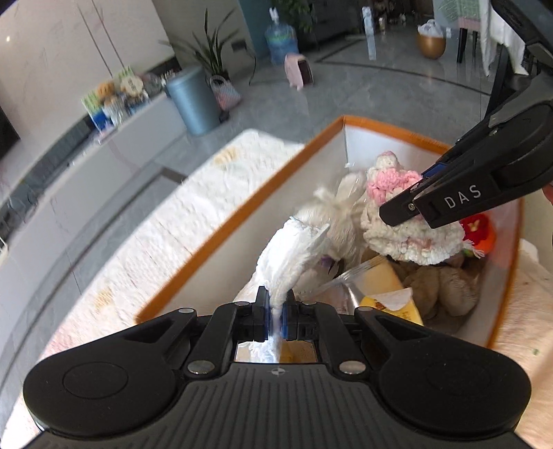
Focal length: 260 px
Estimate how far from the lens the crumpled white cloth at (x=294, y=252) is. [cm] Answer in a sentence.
The camera is separated from the crumpled white cloth at (x=294, y=252) by 12.9 centimetres.

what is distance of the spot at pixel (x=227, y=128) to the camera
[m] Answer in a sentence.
The spot at pixel (x=227, y=128) is at a depth of 1.387 metres.

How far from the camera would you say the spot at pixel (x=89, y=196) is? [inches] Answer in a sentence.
The distance between the lens and the spot at pixel (x=89, y=196) is 46.4 inches.

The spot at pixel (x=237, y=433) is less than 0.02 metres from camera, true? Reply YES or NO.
NO.

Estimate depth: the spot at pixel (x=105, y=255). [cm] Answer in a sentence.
The camera is separated from the spot at pixel (x=105, y=255) by 101.0 centimetres.

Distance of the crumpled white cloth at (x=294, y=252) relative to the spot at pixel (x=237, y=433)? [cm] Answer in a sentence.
The vector from the spot at pixel (x=237, y=433) to the crumpled white cloth at (x=294, y=252) has a length of 9.4 centimetres.

